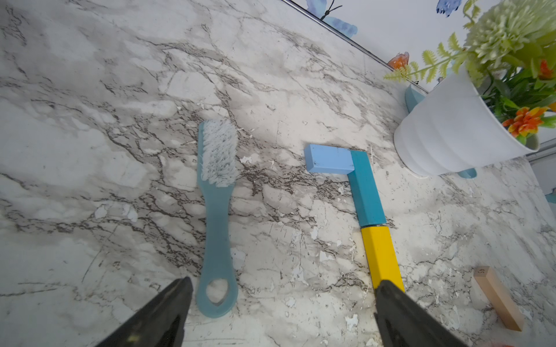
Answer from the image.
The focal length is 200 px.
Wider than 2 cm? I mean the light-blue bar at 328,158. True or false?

True.

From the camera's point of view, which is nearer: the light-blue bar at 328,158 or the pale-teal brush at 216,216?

The pale-teal brush.

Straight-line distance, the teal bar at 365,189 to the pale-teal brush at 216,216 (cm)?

17.4 cm.

